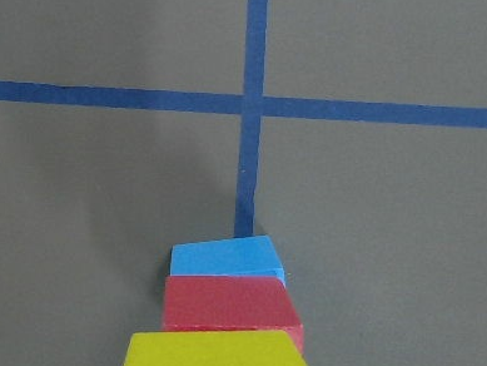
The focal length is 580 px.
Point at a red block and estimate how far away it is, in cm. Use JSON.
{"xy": [198, 301], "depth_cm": 22.9}
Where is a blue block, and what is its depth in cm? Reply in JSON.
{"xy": [252, 256], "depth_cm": 27.2}
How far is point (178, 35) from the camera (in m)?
0.292
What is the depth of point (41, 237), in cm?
30.2
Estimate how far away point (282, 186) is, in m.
0.298
